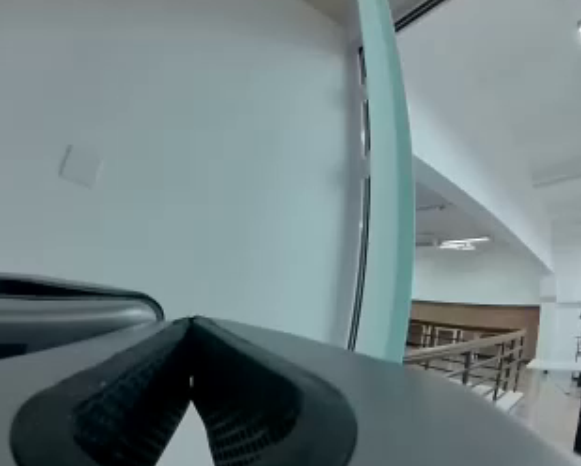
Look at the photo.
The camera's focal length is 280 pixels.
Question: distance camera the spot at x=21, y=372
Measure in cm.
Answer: Estimated at 5.2 cm.

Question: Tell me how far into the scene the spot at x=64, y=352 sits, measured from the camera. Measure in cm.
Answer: I'd estimate 7.0 cm.

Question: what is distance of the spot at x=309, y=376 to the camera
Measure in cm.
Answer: The depth is 8.3 cm.

